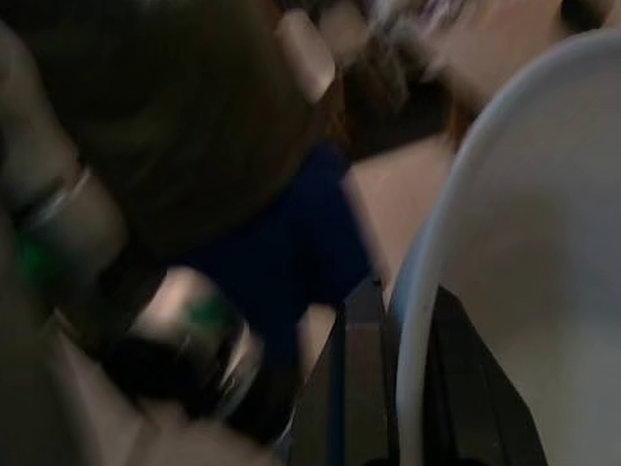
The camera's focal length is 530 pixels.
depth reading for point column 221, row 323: 33.3 centimetres
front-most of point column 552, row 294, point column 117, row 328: point column 552, row 294
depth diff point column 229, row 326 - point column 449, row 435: 27.3 centimetres
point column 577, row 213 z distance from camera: 12.4 centimetres
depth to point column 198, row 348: 31.6 centimetres
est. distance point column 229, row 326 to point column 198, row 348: 2.8 centimetres
